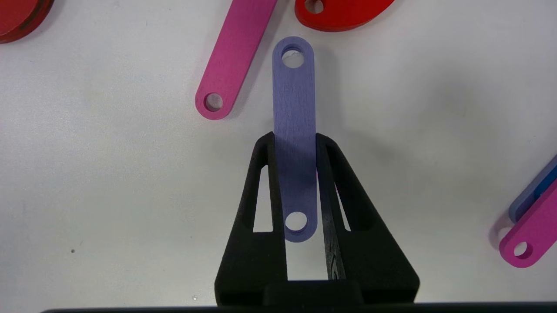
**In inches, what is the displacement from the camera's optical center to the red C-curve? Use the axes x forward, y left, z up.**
(5.1, -1.2, 2.6)

